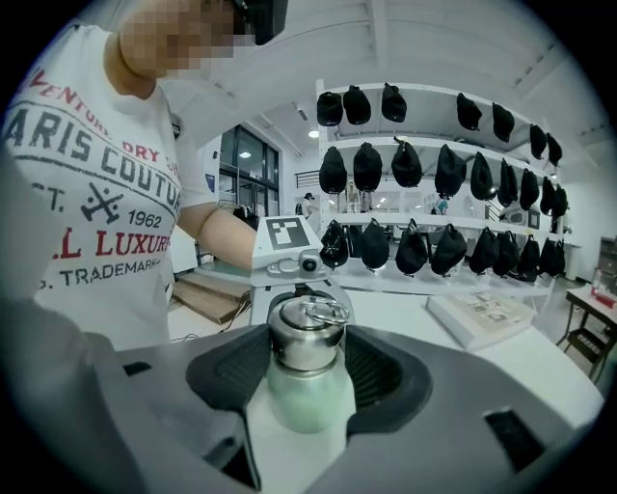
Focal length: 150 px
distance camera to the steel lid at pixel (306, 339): 0.1 meters
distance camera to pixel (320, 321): 0.1 meters
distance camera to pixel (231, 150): 3.6 meters
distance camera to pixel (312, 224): 1.4 meters
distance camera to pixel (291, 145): 5.1 meters
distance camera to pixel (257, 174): 4.7 meters
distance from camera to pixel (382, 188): 4.4 meters
